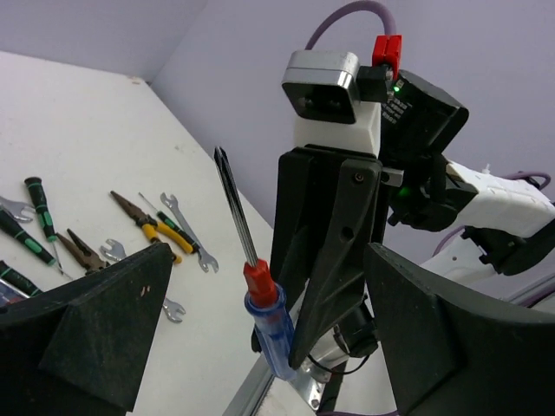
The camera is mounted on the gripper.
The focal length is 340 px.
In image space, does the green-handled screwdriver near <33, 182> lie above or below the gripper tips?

above

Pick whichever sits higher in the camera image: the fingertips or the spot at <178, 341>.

the fingertips

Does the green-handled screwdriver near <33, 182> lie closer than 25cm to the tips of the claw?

no

